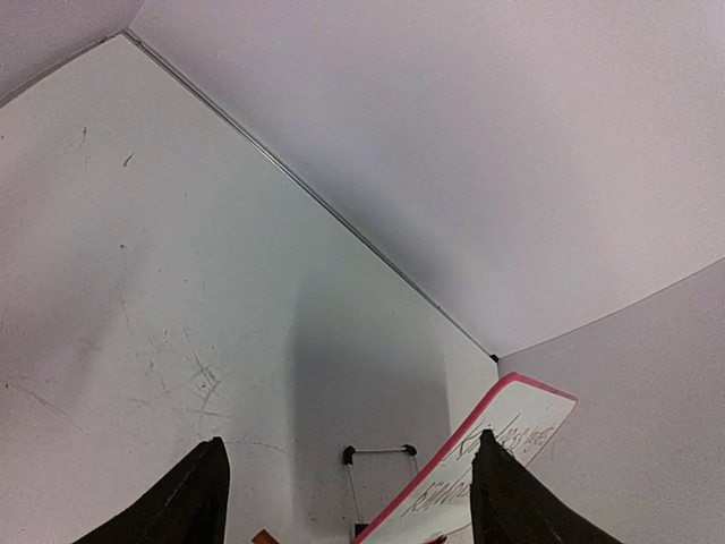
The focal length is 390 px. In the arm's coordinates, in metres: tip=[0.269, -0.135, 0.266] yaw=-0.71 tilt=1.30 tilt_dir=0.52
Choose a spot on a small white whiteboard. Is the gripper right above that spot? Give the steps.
Small white whiteboard: at (522, 410)
Going straight down, the gripper lands at: (92, 469)
Offset right in the picture: about 0.294 m
Offset up in the picture: about 0.085 m
Picture right, in the arm's axes = (cos(yaw), sin(yaw)) = (cos(-0.71), sin(-0.71)) = (0.758, -0.652)
Picture up, in the arm's axes = (-sin(yaw), cos(yaw)) = (0.652, 0.758)
Move = offset right * picture right + offset up * picture up = 0.294 * (0.758, -0.652) + 0.085 * (0.652, 0.758) = (0.278, -0.127) m
New position = tip + move = (0.269, -0.135) + (0.278, -0.127) = (0.547, -0.262) m
Length of the move = sqrt(0.278^2 + (-0.127)^2) = 0.306 m
Lined up (within 0.02 m)? 0.306 >= 0.02, so no
